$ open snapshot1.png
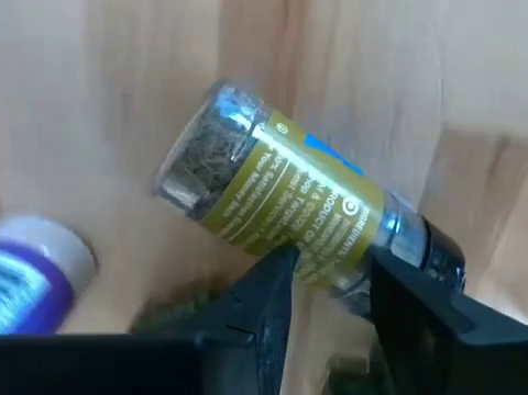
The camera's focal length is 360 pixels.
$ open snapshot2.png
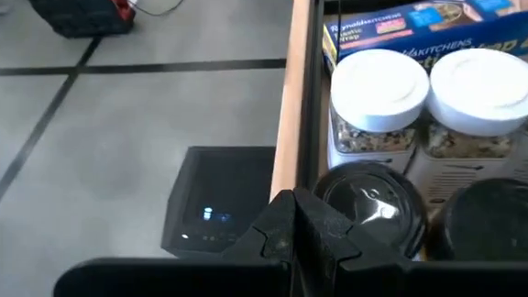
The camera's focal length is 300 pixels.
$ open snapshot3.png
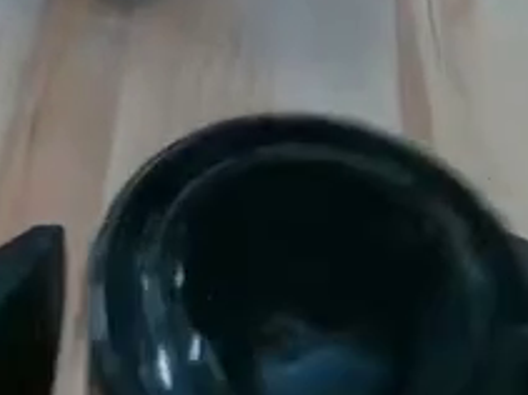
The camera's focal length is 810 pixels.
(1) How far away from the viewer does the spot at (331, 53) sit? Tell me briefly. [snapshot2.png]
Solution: Maybe 31.4 centimetres.
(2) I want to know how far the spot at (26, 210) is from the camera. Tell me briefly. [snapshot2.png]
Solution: About 130.0 centimetres.
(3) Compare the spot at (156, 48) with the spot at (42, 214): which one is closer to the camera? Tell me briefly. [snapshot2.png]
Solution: Should be the spot at (42, 214).
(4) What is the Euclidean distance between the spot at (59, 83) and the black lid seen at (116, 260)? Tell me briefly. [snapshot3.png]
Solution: About 15.6 centimetres.
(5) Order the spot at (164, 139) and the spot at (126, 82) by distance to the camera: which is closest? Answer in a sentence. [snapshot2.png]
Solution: The spot at (164, 139) is the nearer one.
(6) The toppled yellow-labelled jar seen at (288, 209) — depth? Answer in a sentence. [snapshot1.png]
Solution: It's about 10.0 centimetres away.
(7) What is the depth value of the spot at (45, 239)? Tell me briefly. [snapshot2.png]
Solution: 120.7 centimetres or so.
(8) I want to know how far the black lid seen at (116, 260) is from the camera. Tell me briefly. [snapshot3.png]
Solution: Roughly 7.8 centimetres from the viewpoint.
